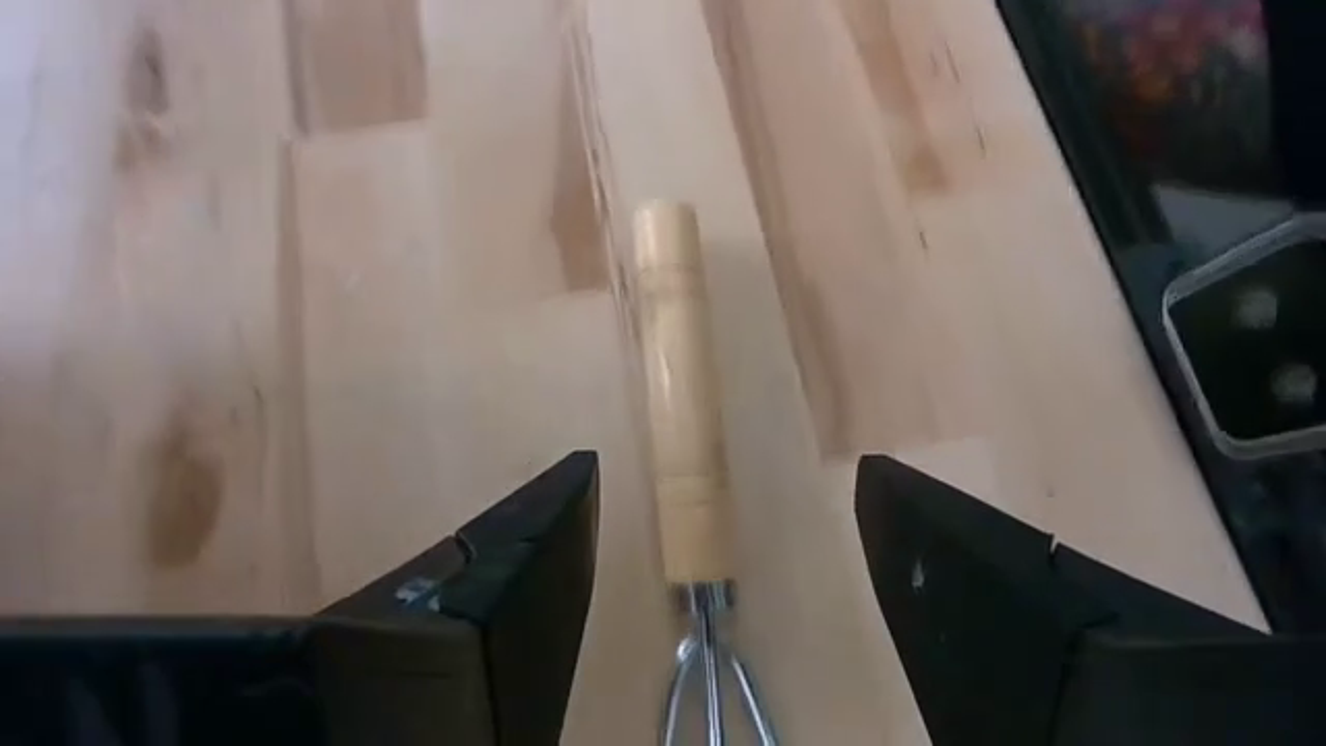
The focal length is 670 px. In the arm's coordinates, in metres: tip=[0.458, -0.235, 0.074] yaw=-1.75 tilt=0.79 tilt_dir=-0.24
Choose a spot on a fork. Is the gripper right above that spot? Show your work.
Fork: at (680, 448)
Where the gripper would land: (696, 562)
Error right in the image ~ -0.004 m
Error up in the image ~ 0.028 m
Image right, in the arm's axes = (cos(yaw), sin(yaw)) = (cos(-1.75), sin(-1.75)) = (-0.178, -0.984)
Image up, in the arm's axes = (-sin(yaw), cos(yaw)) = (0.984, -0.178)
Move = error right * image right + error up * image up = -0.004 * (-0.178, -0.984) + 0.028 * (0.984, -0.178) = (0.028, -0.001) m
Target = tip + move = (0.458, -0.235) + (0.028, -0.001) = (0.486, -0.236) m
Distance to move = sqrt(0.028**2 + (-0.001)**2) = 0.028 m
Lined up (within 0.02 m)? 0.028 >= 0.02, so no
